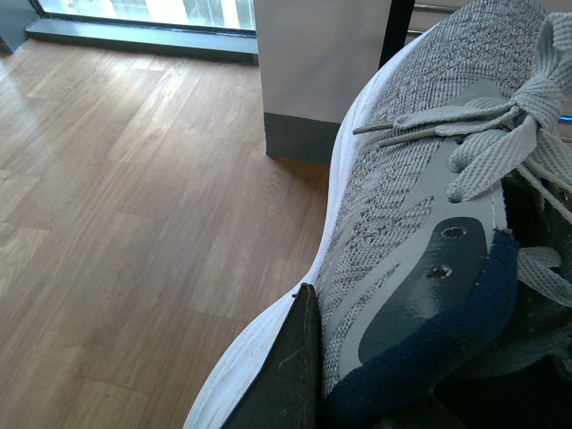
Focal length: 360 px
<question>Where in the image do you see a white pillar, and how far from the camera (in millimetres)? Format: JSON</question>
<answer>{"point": [313, 63], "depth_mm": 606}</answer>
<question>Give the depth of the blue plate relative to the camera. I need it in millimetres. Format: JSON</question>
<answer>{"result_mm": null}</answer>
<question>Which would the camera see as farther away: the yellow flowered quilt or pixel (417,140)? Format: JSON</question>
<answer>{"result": null}</answer>
